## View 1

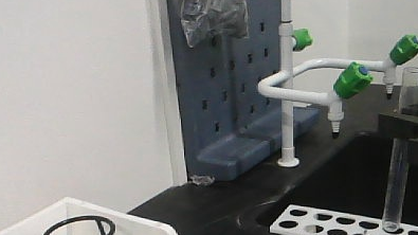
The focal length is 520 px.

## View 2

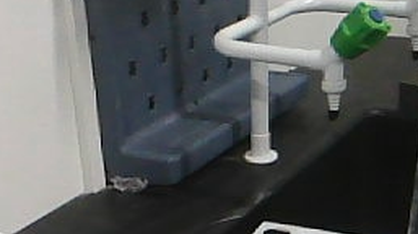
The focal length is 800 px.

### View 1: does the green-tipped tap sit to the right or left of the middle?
Right

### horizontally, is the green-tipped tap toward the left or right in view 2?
Right

